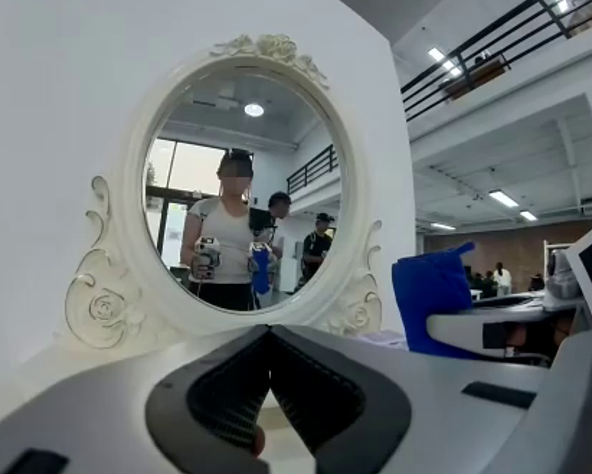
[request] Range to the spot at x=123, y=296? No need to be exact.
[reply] 29 centimeters
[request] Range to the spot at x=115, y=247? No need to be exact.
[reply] 29 centimeters
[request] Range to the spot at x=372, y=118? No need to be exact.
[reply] 58 centimeters
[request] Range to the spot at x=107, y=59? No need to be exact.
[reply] 27 centimeters
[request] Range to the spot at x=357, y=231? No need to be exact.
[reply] 49 centimeters
